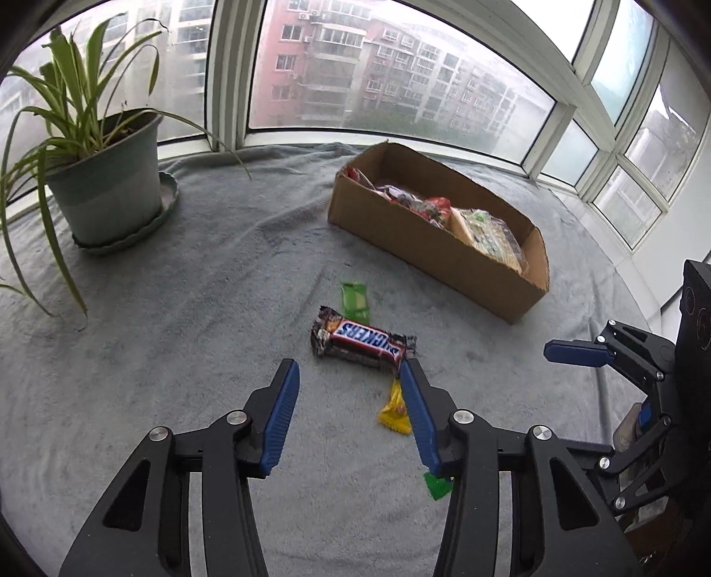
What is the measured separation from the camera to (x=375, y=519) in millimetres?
135

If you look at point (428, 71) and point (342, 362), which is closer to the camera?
point (342, 362)

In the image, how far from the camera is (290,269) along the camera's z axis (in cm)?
24.6

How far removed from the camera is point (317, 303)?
0.23 meters

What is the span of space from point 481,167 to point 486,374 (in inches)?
22.53

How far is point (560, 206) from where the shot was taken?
2.189 feet

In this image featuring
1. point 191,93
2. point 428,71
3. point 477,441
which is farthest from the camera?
point 428,71

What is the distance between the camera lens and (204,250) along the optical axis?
23.4 cm

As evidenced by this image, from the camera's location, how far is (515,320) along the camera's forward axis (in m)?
0.27

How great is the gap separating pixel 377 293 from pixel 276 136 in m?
0.32

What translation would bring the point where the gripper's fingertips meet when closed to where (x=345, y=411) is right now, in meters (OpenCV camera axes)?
(-0.003, 0.047, 0.049)

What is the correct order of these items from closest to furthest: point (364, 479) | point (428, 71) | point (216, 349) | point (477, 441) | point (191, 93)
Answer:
point (477, 441) → point (364, 479) → point (216, 349) → point (191, 93) → point (428, 71)

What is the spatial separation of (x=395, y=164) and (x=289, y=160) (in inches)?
6.12

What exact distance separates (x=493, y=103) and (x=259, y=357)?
0.72m

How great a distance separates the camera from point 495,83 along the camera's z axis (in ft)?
1.38

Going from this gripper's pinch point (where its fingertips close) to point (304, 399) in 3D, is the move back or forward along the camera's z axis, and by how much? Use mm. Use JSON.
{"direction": "forward", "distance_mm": 49}

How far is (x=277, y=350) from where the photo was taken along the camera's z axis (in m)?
0.19

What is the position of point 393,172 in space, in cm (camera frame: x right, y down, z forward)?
(6.5, -18.4, 37.7)

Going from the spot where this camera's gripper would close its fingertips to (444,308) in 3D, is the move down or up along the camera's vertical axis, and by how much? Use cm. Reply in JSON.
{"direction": "up", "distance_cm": 2.2}

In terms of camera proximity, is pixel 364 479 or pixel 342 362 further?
pixel 342 362

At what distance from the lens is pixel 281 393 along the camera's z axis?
0.294ft

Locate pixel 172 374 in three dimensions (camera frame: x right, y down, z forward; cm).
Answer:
(-12.8, 5.7, 16.2)

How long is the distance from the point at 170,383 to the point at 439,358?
216 mm

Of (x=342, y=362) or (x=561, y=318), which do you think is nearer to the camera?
(x=342, y=362)

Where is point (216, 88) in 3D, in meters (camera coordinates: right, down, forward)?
(-0.178, -0.277, 0.253)

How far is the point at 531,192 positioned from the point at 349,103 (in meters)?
0.57

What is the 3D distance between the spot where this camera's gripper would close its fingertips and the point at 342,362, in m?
0.07
